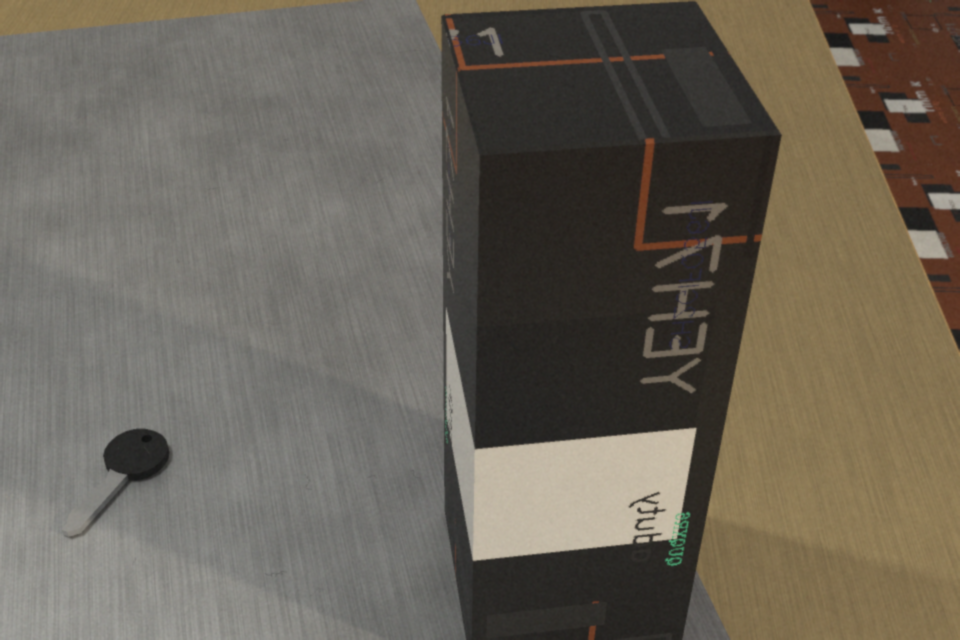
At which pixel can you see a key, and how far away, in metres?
(121,468), 0.437 metres

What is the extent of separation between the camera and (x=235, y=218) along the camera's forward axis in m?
0.562

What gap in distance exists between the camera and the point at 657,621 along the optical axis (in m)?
0.376

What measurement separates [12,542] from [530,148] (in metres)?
0.254

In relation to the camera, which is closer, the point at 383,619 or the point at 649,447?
the point at 649,447

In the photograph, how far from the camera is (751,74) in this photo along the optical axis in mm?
678

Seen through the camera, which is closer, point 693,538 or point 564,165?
point 564,165

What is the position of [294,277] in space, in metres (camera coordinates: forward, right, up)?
(0.529, -0.080, 0.018)

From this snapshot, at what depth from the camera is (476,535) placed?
0.338 metres

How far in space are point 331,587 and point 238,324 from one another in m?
0.142

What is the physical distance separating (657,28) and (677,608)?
0.174 metres

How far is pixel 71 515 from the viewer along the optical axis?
0.421 m

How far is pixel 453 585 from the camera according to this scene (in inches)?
15.91

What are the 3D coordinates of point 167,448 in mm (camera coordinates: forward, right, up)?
(445, -113, -46)

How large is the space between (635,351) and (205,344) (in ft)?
0.797

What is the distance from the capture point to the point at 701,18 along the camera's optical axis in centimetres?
30.9

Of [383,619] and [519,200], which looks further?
[383,619]

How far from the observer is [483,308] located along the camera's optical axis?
0.940 feet
